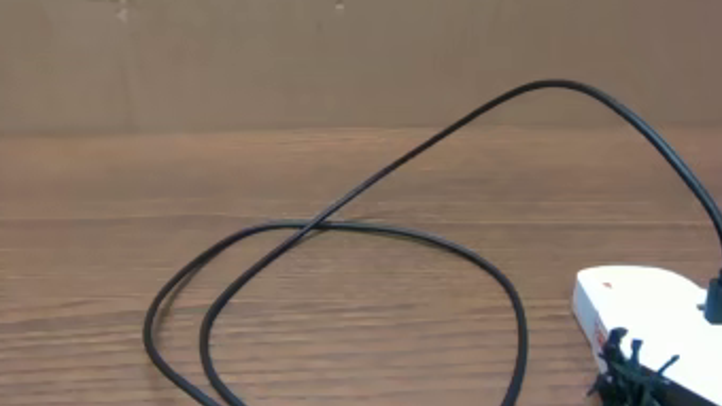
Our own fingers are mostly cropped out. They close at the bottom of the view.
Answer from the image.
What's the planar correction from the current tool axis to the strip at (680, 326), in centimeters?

17.4 centimeters right, 12.1 centimeters down

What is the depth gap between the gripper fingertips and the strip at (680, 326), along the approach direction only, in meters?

0.163 meters

